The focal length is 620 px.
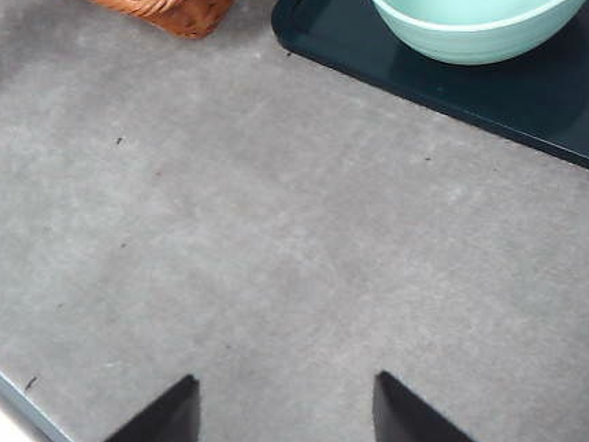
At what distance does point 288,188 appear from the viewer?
0.35 meters

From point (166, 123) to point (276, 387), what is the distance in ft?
0.62

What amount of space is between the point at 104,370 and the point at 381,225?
167 mm

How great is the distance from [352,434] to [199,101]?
0.742 feet

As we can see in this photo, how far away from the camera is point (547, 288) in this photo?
0.28m

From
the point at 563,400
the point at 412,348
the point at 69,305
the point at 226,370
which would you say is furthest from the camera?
the point at 69,305

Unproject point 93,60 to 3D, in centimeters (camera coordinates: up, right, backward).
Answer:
(11.3, -14.2, -44.1)

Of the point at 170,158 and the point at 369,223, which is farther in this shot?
the point at 170,158

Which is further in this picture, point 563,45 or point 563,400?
point 563,45

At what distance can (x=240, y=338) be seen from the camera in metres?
0.32

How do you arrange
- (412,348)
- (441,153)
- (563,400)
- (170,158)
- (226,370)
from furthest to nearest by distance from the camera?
1. (170,158)
2. (441,153)
3. (226,370)
4. (412,348)
5. (563,400)

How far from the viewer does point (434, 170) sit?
0.33m

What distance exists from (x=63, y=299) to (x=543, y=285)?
10.21 inches

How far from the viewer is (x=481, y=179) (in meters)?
0.32

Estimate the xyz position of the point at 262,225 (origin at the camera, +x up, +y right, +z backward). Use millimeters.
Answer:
(-2, -18, -341)

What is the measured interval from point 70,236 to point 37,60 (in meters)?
0.16

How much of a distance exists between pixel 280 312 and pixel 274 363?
0.03m

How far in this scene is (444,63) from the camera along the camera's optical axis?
352mm

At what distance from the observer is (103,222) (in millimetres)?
374

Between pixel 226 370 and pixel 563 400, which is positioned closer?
pixel 563 400

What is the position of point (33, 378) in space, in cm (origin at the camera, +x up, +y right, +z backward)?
(-8.8, -14.5, -34.0)

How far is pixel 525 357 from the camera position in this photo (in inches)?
10.72

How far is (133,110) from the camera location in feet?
1.34
